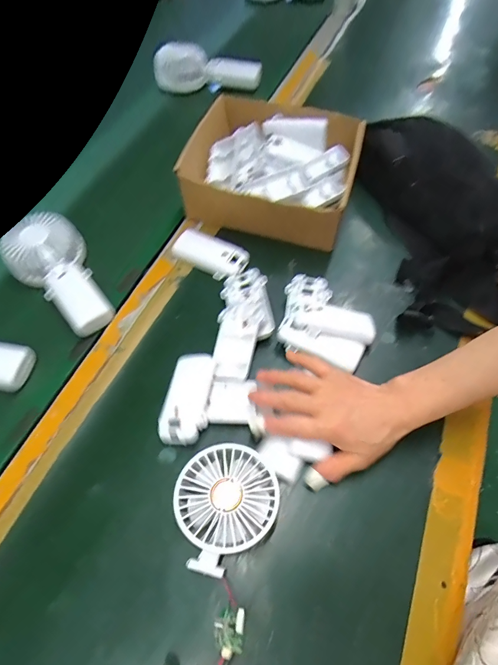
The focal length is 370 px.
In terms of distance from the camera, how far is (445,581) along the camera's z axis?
0.936ft

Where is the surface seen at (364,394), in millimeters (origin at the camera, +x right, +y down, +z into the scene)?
(111, 60, 344)

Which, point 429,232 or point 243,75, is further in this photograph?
point 243,75

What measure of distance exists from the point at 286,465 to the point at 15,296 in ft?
1.350

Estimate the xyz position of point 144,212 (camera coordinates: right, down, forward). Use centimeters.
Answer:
(-17.3, -19.6, 68.3)

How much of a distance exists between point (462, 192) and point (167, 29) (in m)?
0.986

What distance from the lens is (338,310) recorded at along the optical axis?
42.5cm

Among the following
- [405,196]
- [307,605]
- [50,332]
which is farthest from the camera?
[405,196]

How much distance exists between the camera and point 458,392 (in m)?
0.314

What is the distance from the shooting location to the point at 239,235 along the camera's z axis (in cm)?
53.7

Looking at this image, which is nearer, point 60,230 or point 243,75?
point 60,230

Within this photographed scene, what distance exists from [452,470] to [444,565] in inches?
3.41

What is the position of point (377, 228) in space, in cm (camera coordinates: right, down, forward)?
(18.9, -14.6, 55.9)

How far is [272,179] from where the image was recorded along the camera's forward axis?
51.9cm

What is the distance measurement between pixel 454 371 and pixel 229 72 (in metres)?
0.705

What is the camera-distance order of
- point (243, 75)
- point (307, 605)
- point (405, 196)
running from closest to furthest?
1. point (307, 605)
2. point (405, 196)
3. point (243, 75)

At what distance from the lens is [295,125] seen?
585 millimetres

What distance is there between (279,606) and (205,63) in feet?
2.838

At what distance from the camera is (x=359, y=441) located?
1.061 ft

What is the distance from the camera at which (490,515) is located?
95.6 centimetres

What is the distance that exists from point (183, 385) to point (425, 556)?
276 mm

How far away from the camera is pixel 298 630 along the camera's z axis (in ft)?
0.886

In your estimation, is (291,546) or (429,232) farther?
(429,232)
